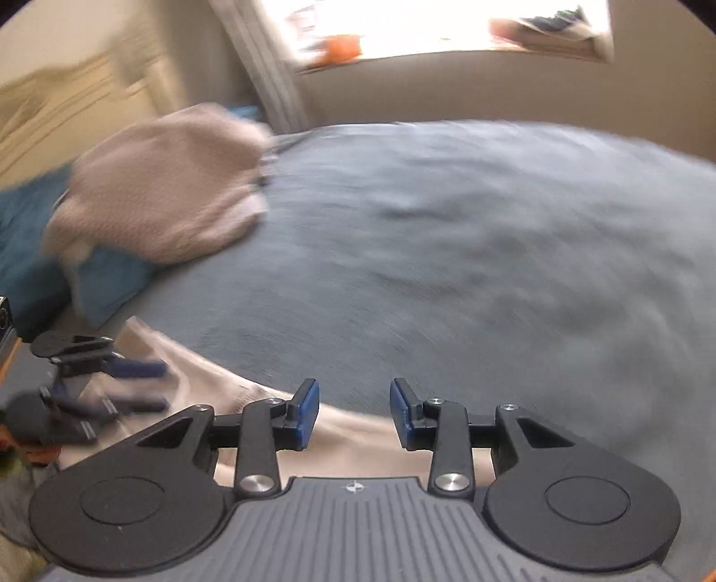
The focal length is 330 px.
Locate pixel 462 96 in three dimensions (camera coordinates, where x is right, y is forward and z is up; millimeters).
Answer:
(445, 1148, 892)

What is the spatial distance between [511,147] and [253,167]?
50.8cm

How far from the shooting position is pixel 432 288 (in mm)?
329

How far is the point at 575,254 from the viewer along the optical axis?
30.5 centimetres

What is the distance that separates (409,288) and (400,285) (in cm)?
1.1

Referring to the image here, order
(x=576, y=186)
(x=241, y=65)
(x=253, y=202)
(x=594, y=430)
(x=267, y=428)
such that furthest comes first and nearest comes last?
(x=241, y=65)
(x=253, y=202)
(x=576, y=186)
(x=594, y=430)
(x=267, y=428)

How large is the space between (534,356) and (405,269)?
0.167 metres

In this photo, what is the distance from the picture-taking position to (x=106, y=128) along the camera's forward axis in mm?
949

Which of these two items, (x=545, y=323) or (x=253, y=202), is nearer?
(x=545, y=323)

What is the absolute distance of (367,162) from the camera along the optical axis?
1.966 ft

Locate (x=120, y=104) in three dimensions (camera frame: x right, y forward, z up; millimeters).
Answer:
(-1016, 959, 878)

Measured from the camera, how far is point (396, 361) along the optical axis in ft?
0.926

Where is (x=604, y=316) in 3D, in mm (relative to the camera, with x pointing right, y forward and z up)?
(229, 246, -8)

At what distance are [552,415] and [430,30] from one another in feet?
7.045

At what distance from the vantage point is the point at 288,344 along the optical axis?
32.6 centimetres

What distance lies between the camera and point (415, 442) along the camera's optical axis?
0.097m

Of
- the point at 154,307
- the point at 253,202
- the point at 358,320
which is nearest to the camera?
the point at 358,320

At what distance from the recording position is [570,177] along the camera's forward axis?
16.03 inches

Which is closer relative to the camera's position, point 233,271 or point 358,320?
point 358,320

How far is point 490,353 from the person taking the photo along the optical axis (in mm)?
261

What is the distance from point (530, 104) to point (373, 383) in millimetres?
1335

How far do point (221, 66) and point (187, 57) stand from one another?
0.622ft
